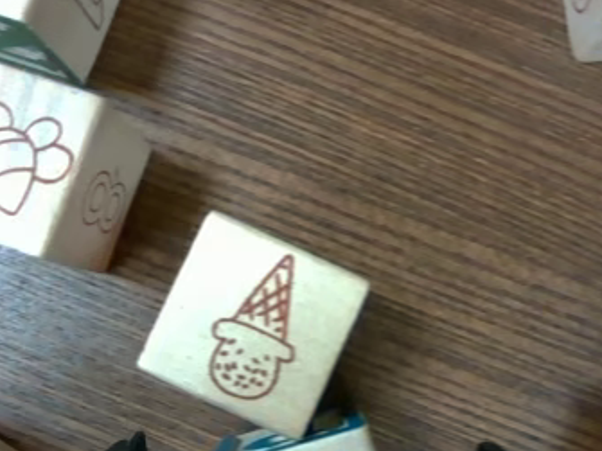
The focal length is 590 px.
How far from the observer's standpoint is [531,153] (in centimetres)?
13.4

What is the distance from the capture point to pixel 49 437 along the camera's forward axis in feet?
0.407

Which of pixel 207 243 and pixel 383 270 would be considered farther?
pixel 383 270

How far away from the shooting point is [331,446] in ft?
0.314

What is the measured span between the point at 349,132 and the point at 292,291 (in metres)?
0.050

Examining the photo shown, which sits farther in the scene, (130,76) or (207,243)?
(130,76)

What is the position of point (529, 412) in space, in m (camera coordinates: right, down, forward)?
(0.050, 0.041, 0.124)

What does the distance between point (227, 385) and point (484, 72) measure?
0.092m

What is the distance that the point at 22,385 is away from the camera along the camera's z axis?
12.6 centimetres

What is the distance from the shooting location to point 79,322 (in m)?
0.128

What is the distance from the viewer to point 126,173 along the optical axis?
122 millimetres

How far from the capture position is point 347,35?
0.139m

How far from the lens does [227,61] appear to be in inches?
5.45

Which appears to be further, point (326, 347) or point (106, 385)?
point (106, 385)

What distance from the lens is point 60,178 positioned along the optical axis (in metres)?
0.103

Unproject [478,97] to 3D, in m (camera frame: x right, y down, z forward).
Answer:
(0.041, -0.029, 0.136)

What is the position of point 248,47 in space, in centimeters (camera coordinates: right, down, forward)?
(-1.2, -4.1, 13.9)

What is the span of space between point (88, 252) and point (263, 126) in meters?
0.048

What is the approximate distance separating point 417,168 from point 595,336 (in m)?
0.054

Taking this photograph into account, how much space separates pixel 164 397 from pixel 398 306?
0.180 feet
